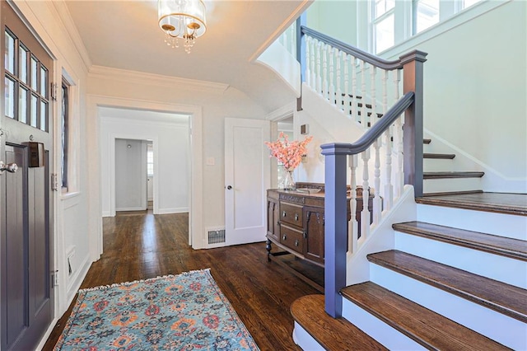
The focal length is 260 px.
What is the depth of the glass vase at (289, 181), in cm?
314.8
